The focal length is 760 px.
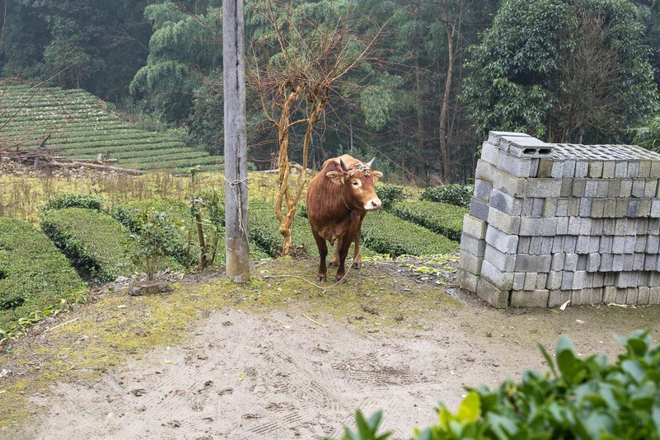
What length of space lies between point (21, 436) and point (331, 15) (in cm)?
1773

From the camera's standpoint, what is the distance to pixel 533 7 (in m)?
17.9

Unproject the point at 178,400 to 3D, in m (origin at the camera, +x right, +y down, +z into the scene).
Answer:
(-1.09, 1.30, 5.45)

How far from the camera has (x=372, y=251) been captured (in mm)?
10650

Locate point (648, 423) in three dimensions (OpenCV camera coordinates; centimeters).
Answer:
(85, 54, 213)

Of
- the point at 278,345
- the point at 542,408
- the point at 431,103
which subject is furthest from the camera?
the point at 431,103

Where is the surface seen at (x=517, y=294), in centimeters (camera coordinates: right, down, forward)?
(171, 68, 718)

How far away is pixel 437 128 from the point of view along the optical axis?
24.6 meters

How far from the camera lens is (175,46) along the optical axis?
26.5m

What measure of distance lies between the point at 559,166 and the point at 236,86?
296cm

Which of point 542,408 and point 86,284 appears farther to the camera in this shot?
point 86,284

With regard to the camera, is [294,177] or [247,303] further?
[294,177]

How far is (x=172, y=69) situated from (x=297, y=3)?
5.73 metres

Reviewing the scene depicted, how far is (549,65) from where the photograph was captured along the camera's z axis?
18040mm

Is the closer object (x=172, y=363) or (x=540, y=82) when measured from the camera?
(x=172, y=363)

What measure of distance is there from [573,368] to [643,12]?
21989 mm

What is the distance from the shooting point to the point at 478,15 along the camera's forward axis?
22951mm

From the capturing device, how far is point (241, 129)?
7.10 metres

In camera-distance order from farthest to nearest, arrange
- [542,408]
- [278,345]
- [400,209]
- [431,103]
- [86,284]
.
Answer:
[431,103] → [400,209] → [86,284] → [278,345] → [542,408]

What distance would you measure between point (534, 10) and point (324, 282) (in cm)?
1264

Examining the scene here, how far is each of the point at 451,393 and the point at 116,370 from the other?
2531mm

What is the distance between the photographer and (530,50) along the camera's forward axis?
1807 cm

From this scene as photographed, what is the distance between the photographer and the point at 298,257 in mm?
8538
